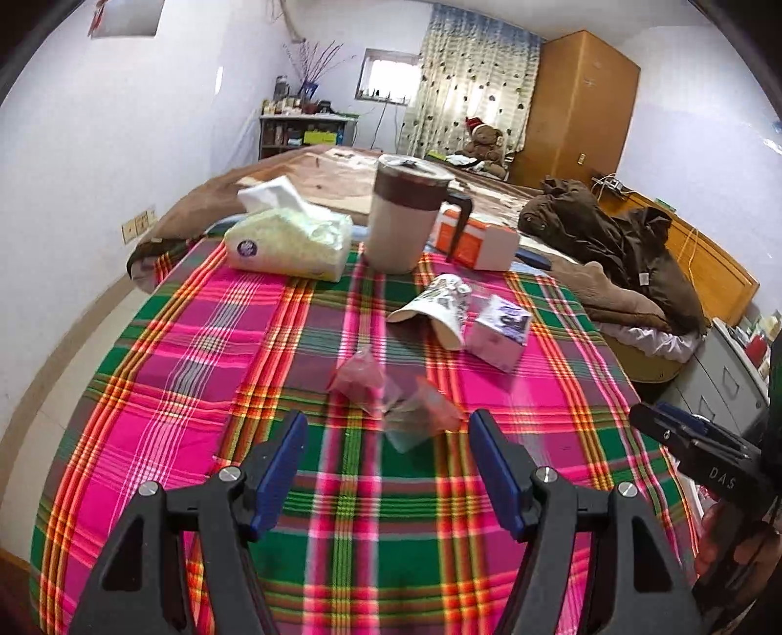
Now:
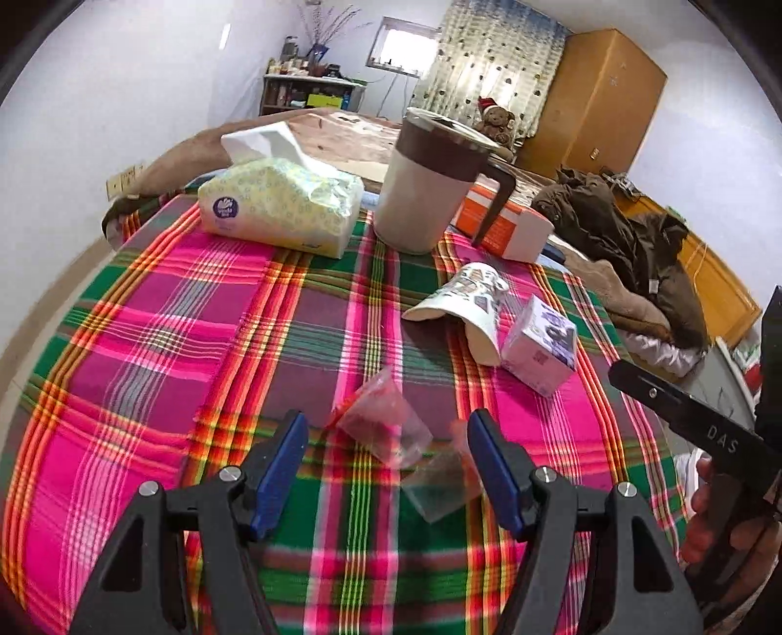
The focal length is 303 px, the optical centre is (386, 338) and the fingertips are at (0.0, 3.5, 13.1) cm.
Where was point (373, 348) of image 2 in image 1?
[364, 342]
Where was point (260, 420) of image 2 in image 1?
[283, 389]
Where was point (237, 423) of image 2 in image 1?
[267, 392]
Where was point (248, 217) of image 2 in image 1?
[265, 255]
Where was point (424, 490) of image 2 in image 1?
[401, 433]
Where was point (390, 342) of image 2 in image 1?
[377, 337]
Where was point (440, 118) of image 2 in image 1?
[408, 160]
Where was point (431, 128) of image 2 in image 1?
[397, 173]
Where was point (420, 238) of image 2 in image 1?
[400, 260]
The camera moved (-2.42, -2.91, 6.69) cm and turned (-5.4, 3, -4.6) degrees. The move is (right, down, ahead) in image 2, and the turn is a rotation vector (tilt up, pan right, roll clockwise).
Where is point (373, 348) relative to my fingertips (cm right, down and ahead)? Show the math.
In image 1: (364, 342)
Lens distortion: small
Without the rotation = (364, 342) rotated by (5.4, -3, 4.6) degrees = (349, 311)
Parallax in y = 311 - 348 = -37 px
Pixels from centre = 311 - 338 = -27 px
Depth = (focal length × move down - pixels from centre × move ahead) / parallax = (303 × (-2.91) - (-27) × 6.69) / (-37) = (-881.73 - (-180.63)) / (-37) = -701.1 / (-37) = 18.9 cm
Right of the camera = (x - centre x) × depth / focal length = (373 - 386) × 18.9 / 303 = -0.8 cm
Down from the camera = (y - centre y) × depth / focal length = (348 - 338) × 18.9 / 303 = 0.6 cm
From the fingertips = (right, down, depth) - fingertips = (-0.8, 0.6, 18.9) - (0.0, 3.5, 13.1) = (-0.8, -2.9, 5.8) cm
Is that point where the fingertips would close? no
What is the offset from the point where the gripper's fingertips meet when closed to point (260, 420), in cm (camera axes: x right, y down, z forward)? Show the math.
In image 1: (283, 389)
Lens distortion: too large to triangulate
Depth by eye ≈ 13.6 cm
Right of the camera ≈ -6.2 cm
Down from the camera ≈ 4.0 cm
From the fingertips = (right, down, depth) - fingertips = (-6.2, 4.0, 13.6) - (0.0, 3.5, 13.1) = (-6.2, 0.5, 0.5) cm
Is that point where the fingertips would close? no
